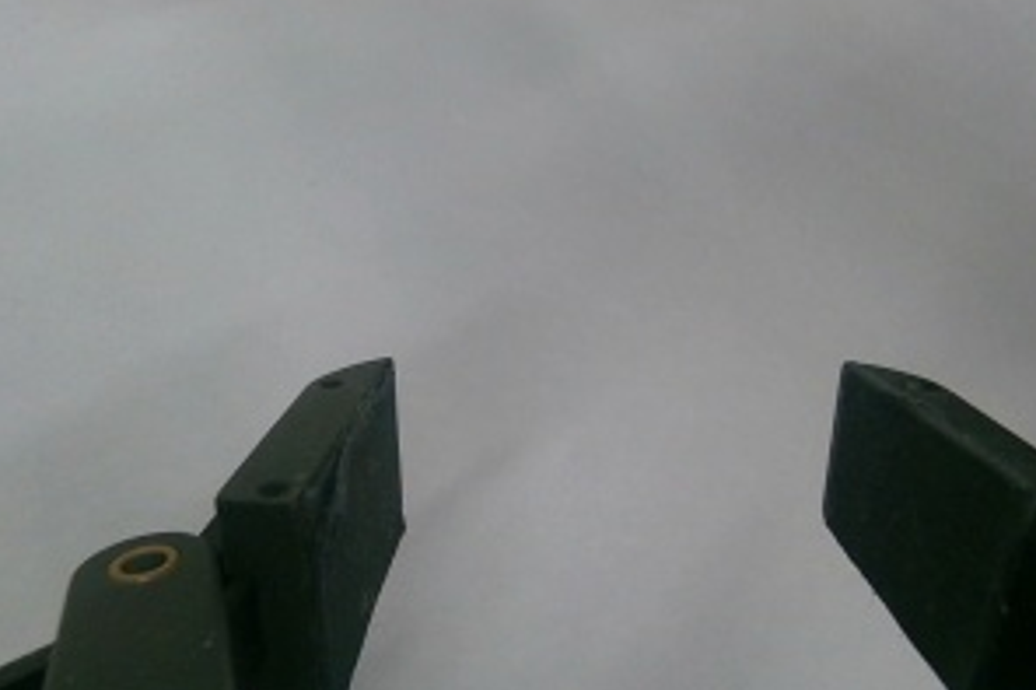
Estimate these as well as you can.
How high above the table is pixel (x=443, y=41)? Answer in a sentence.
Pixel (x=443, y=41) is 0.0 centimetres above the table.
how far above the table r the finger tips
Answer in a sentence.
The fingertips are 5.4 centimetres off the table.
